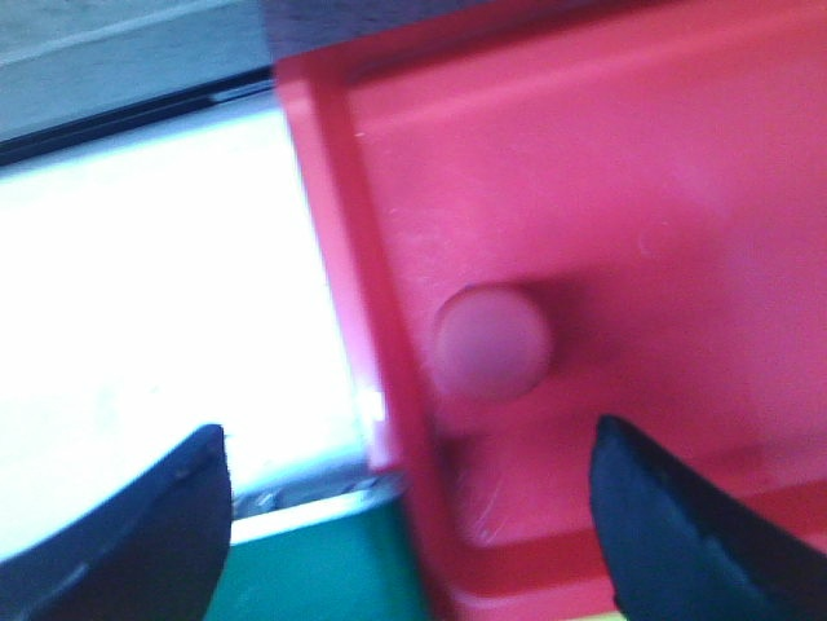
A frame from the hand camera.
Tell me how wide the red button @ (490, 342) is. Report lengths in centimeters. approx. 3.6 centimeters
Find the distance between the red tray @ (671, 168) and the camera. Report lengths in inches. approx. 10.4 inches
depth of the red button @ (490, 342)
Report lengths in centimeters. approx. 19.4 centimeters
